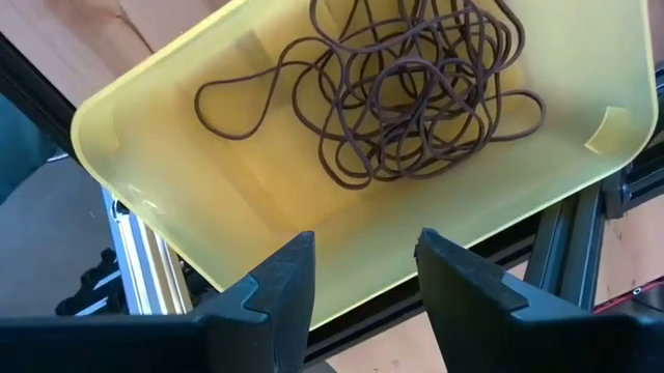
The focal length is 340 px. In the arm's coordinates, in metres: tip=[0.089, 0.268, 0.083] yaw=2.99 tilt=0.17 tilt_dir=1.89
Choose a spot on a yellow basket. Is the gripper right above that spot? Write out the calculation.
Yellow basket: pixel (167, 155)
Where the gripper would land: (347, 147)
Gap right in the picture ≈ -0.085 m
Gap up in the picture ≈ 0.005 m (measured in the arm's xy plane; from this camera angle, the point appears below the landing spot)
Picture right, in the arm's axes = (cos(yaw), sin(yaw)) = (cos(2.99), sin(2.99)) = (-0.989, 0.151)
Picture up, in the arm's axes = (-sin(yaw), cos(yaw)) = (-0.151, -0.989)
Move = gap right × picture right + gap up × picture up = -0.085 × (-0.989, 0.151) + 0.005 × (-0.151, -0.989) = (0.083, -0.018) m
Target = tip + move = (0.089, 0.268) + (0.083, -0.018) = (0.172, 0.250) m
Length of the move = √(0.083² + (-0.018)²) = 0.085 m
Lined up (within 0.02 m)? 0.085 ≥ 0.02, so no
